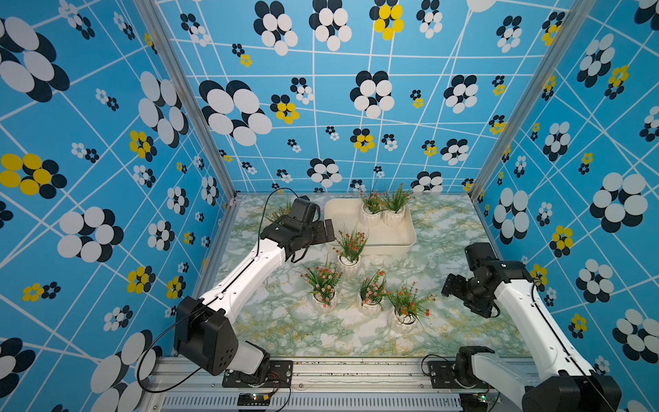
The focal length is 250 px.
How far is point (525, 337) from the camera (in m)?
0.468
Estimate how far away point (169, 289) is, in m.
0.826
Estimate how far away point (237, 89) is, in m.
0.888
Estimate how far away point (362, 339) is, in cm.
81.9
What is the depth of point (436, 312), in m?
0.873
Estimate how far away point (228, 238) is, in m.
1.082
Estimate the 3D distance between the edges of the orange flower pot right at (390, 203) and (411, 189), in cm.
10.6
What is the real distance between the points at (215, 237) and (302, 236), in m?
0.693
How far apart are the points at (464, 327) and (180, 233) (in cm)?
101.9
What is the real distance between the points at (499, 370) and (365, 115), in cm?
87.2
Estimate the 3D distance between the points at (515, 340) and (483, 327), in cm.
9.8
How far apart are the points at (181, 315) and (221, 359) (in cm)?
10.2
